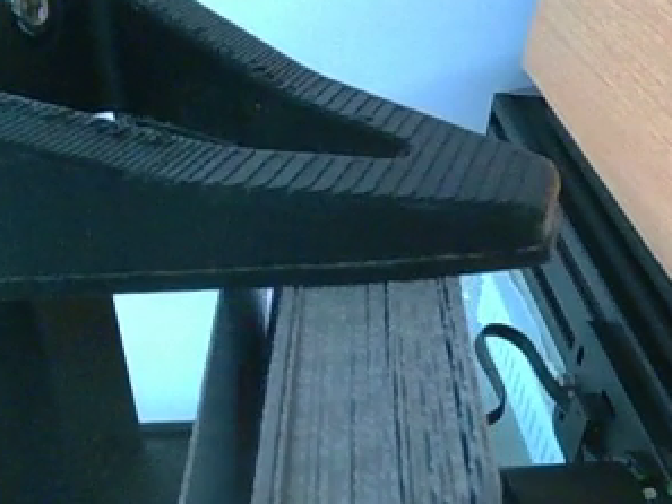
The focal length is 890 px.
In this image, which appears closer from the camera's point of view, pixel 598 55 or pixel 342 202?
pixel 342 202

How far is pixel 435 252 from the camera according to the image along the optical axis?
3.11 inches

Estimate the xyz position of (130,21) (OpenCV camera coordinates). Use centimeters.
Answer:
(-2.4, -2.7, 11.0)

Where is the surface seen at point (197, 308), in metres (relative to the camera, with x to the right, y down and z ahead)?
(-0.093, 0.040, 0.624)

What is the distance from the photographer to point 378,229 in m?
0.078

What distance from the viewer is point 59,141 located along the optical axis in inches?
3.04

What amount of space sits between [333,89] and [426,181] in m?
0.024

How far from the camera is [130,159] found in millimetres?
78

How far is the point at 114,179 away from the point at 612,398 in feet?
1.034

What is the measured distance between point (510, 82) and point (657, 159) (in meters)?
0.223

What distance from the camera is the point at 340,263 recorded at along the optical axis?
79 millimetres

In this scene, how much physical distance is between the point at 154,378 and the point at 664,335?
1.329 feet

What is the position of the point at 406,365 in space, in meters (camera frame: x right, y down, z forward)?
(0.006, 0.009, 0.068)

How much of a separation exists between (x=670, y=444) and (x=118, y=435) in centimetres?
23.5

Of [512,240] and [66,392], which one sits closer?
[512,240]

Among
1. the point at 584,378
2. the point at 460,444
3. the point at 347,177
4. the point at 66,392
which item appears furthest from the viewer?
the point at 584,378

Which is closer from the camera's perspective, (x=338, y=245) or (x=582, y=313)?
(x=338, y=245)

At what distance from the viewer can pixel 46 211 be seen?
0.077 metres

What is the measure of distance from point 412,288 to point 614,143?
318mm

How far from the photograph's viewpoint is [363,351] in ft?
0.230

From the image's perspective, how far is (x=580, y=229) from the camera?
0.422 meters

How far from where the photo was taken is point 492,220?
0.079 metres

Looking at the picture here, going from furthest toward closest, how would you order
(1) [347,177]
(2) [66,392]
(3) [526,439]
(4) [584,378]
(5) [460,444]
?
(3) [526,439] → (4) [584,378] → (2) [66,392] → (1) [347,177] → (5) [460,444]
